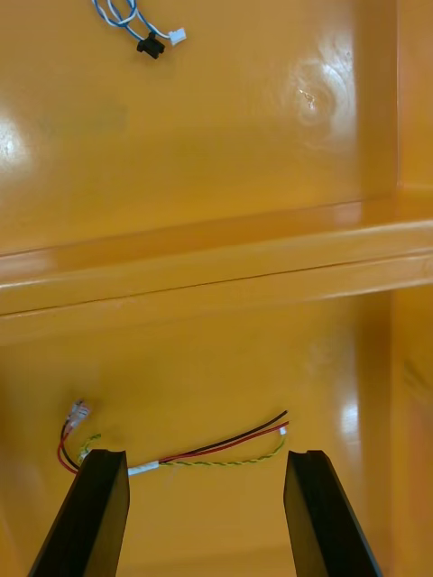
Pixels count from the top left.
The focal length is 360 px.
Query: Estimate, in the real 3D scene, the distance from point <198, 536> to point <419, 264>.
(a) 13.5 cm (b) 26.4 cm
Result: b
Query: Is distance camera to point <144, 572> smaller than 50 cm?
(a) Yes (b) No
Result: a
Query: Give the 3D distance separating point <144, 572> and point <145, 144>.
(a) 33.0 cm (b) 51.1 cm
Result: a
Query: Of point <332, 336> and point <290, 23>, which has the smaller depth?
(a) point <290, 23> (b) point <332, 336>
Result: a
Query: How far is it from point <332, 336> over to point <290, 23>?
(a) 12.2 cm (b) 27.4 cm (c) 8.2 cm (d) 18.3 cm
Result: d
